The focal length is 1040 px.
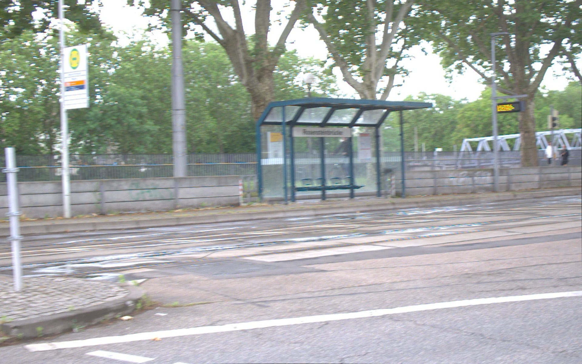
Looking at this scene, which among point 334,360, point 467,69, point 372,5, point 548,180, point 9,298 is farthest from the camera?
point 467,69

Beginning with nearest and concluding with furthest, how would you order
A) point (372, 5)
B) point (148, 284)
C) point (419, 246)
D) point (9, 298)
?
point (9, 298)
point (148, 284)
point (419, 246)
point (372, 5)

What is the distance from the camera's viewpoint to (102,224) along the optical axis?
1895cm

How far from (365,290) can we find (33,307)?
11.1 feet

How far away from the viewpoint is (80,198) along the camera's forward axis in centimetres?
2207

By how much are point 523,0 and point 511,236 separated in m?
36.0

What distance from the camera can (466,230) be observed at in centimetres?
1646

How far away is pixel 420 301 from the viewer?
9.41 metres

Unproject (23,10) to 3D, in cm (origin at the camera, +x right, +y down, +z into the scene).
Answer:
(-729, -457, 2854)

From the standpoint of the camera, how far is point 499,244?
1414 cm

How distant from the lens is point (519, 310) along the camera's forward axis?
9.08 metres

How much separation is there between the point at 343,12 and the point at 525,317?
33.2 metres

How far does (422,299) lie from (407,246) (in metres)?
4.10

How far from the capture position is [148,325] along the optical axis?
827 centimetres

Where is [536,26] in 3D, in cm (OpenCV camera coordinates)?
(1055, -644, 4437)

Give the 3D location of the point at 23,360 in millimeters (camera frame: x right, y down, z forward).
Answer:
(-1787, 1213, 6986)

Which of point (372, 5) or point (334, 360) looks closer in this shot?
point (334, 360)

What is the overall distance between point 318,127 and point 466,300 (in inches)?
711

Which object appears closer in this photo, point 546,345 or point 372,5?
point 546,345

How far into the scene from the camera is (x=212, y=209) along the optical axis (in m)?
23.0

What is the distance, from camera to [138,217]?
1958cm

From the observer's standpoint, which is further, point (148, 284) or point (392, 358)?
point (148, 284)

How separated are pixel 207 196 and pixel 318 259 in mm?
12618
